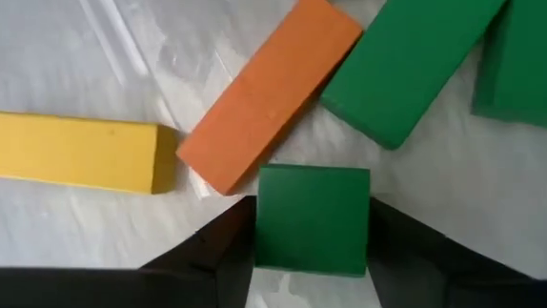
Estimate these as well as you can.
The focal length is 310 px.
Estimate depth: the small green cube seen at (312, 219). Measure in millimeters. Around 85 mm.
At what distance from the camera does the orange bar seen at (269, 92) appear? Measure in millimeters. Around 102 mm.
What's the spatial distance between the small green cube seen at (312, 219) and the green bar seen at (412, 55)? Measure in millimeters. Around 60 mm.
